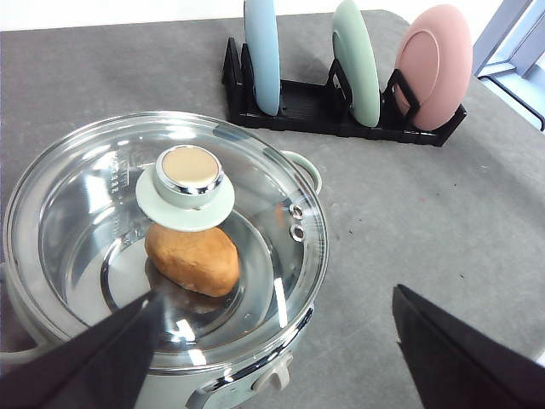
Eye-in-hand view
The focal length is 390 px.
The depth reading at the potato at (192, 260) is 33.5 centimeters.
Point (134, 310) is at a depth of 10.6 centimeters.
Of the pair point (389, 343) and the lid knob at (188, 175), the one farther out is point (389, 343).
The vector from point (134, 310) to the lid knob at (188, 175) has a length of 17.1 centimeters.
